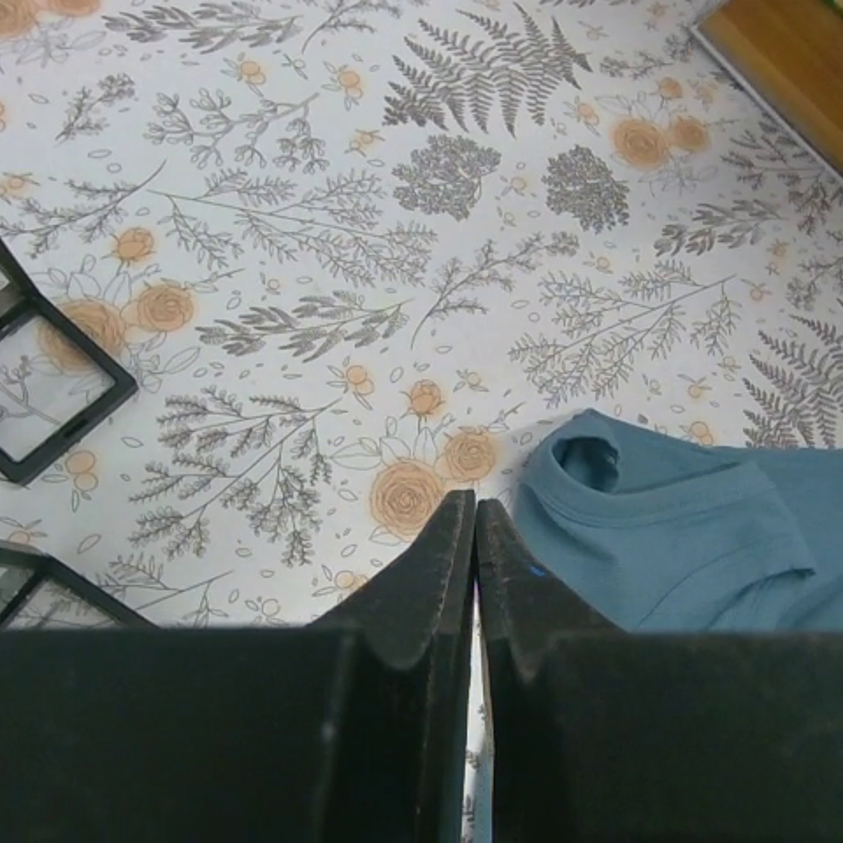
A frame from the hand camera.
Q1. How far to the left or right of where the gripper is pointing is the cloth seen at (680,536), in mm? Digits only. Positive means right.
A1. +108

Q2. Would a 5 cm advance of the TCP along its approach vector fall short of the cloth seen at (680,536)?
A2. Yep.

